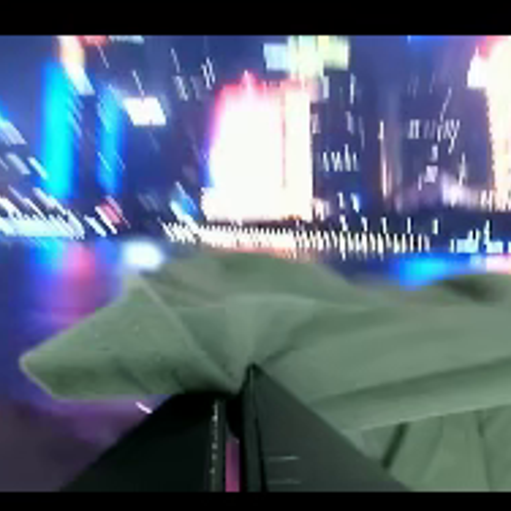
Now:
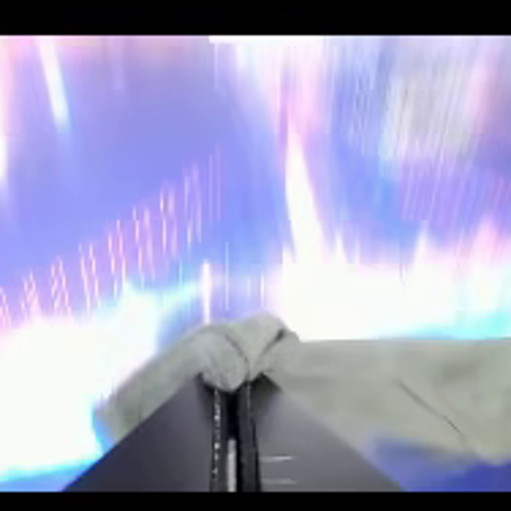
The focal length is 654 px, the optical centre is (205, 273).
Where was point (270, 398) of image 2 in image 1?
on the gripper
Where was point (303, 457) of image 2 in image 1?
on the gripper
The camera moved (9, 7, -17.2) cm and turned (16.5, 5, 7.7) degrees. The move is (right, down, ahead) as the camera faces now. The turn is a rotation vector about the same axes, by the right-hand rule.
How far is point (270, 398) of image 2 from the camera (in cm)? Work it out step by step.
Same point in image 1: it moves with the camera, so can't triangulate
Depth by eye: about 14.1 cm
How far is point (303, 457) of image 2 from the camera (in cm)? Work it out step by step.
Same point in image 1: it moves with the camera, so can't triangulate
Depth by eye: about 11.3 cm
